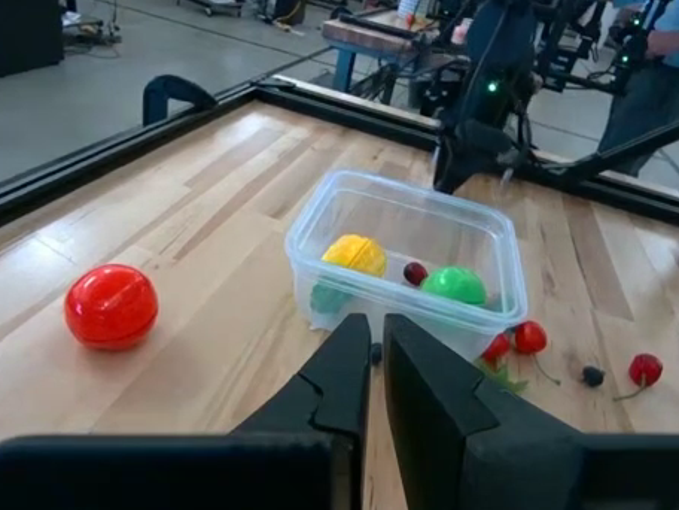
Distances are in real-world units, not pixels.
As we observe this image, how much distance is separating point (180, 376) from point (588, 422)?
277mm

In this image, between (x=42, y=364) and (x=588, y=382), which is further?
(x=588, y=382)

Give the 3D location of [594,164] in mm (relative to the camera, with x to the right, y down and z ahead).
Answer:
(366, -129, 686)

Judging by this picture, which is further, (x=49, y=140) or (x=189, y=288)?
(x=49, y=140)

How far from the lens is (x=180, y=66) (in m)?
3.707

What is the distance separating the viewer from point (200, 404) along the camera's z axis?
0.938 ft

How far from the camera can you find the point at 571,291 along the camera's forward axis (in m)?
0.473

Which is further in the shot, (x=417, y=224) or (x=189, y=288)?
(x=417, y=224)

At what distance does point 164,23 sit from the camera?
4567 millimetres

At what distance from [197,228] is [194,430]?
0.704 ft

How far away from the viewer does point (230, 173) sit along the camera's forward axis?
547 millimetres

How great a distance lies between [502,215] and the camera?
0.418m

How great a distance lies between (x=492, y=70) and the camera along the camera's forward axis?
0.505 metres

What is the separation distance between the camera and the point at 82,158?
18.75 inches

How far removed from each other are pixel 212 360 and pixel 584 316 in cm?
33.4

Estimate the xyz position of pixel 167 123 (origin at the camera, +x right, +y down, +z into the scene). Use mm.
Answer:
(-214, -164, 597)

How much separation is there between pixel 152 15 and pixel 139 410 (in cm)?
533.0

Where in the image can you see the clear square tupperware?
(404, 266)
